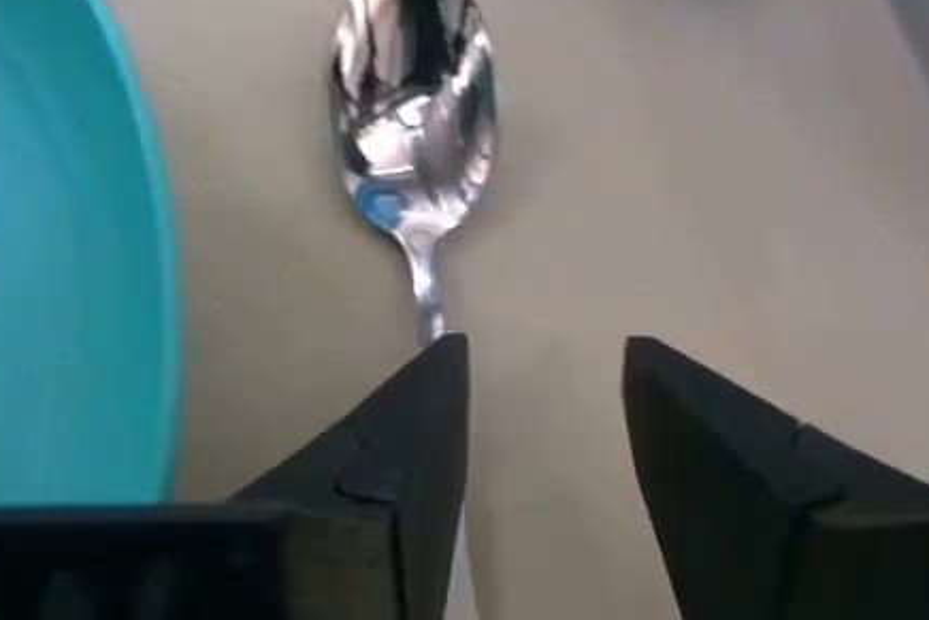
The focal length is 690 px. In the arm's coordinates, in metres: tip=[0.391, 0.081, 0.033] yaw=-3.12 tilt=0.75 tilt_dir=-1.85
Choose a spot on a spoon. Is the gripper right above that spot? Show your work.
Spoon: pixel (412, 84)
Spot straight below the gripper: (515, 384)
Offset right in the picture ~ -0.024 m
Offset up in the picture ~ 0.052 m
Picture right, in the arm's axes = (cos(yaw), sin(yaw)) = (cos(-3.12), sin(-3.12)) = (-1.000, -0.022)
Picture up, in the arm's axes = (-sin(yaw), cos(yaw)) = (0.022, -1.000)
Move = offset right * picture right + offset up * picture up = -0.024 * (-1.000, -0.022) + 0.052 * (0.022, -1.000) = (0.025, -0.051) m
Goal = tip + move = (0.391, 0.081) + (0.025, -0.051) = (0.416, 0.030) m
Length of the move = sqrt(0.025**2 + (-0.051)**2) = 0.057 m
Lined up (within 0.02 m)? 0.057 >= 0.02, so no
